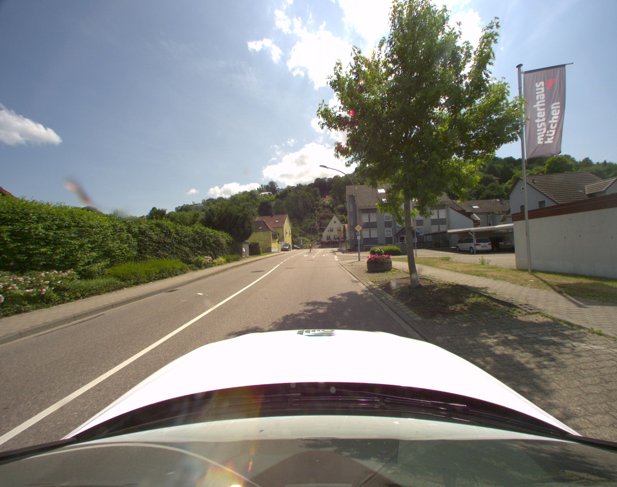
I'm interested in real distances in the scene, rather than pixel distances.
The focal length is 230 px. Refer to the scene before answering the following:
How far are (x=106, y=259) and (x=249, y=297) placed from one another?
23.9ft

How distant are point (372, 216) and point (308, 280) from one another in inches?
1270

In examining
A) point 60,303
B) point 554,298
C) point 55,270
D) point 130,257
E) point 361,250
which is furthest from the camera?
point 361,250

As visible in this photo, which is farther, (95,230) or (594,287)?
(95,230)

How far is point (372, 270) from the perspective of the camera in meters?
11.2

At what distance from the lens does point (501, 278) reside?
7362 millimetres

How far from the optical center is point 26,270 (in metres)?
6.81

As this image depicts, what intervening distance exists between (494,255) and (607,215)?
626 inches

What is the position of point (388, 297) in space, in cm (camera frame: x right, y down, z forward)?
(203, 146, 615)

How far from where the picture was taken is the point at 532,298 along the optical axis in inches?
190

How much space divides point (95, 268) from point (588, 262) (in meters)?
16.7

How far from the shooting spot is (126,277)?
29.9ft

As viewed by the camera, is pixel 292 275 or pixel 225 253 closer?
pixel 292 275

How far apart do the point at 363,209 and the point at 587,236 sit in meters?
33.2

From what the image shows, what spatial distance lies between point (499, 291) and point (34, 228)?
1292cm

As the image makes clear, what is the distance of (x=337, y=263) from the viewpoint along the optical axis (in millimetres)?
17730

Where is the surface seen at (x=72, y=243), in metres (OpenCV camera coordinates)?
(-8.20, 0.06, 7.86)

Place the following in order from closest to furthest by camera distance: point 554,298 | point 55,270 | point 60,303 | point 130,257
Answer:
1. point 554,298
2. point 60,303
3. point 55,270
4. point 130,257

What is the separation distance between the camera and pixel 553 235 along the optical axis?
7932 millimetres

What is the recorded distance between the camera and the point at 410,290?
6358 millimetres

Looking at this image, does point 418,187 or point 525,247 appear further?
point 525,247

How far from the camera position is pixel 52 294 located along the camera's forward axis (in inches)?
254

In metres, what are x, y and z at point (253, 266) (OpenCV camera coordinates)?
(-4.74, 1.92, 18.54)
